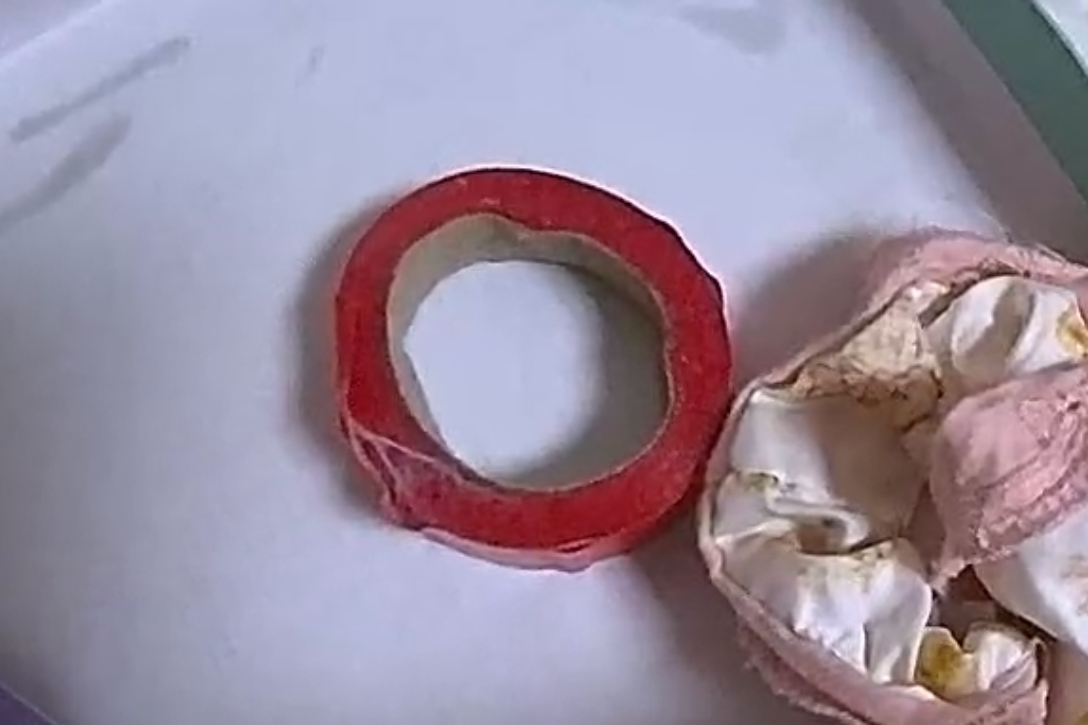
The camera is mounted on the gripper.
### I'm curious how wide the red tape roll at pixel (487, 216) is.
5.5 centimetres.

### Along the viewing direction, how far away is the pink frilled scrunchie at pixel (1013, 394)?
12.8 centimetres.

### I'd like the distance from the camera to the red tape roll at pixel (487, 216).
15.9 centimetres.

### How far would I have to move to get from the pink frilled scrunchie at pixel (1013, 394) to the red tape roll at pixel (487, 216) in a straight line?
7.6 centimetres.

